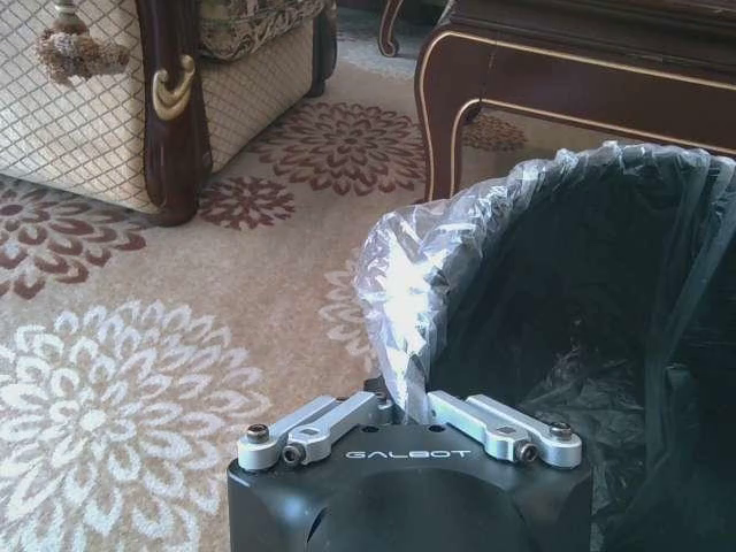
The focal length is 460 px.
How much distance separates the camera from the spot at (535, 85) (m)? Roughly 0.743 meters.
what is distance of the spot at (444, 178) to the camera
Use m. Roughly 0.899 meters.
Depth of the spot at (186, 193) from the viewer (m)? Roughly 0.899 meters.
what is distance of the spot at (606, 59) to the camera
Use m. Roughly 0.689 meters.
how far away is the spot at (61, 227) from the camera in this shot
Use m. Roughly 0.884 meters.
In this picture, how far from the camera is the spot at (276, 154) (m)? Roughly 1.208 meters.
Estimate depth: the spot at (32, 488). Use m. Roughly 0.532 meters.
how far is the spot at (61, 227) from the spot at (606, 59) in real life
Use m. Roughly 1.017 meters.
